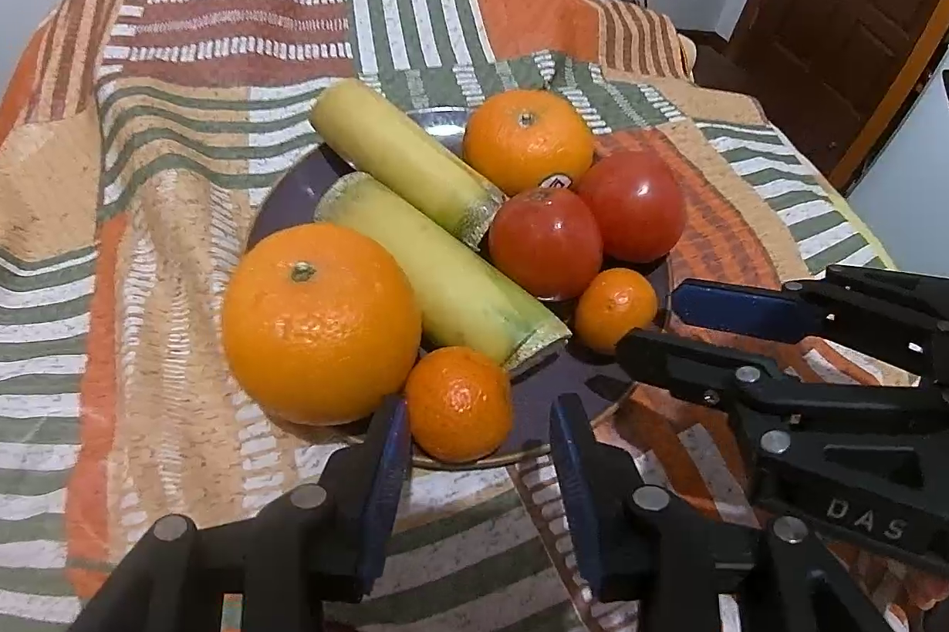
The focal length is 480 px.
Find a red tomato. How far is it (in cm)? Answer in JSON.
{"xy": [633, 195], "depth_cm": 18.4}
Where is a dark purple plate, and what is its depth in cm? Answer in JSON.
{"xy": [569, 366], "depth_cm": 18.6}
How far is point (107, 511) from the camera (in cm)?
12.7
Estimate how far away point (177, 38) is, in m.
0.257
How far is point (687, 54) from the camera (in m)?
0.447
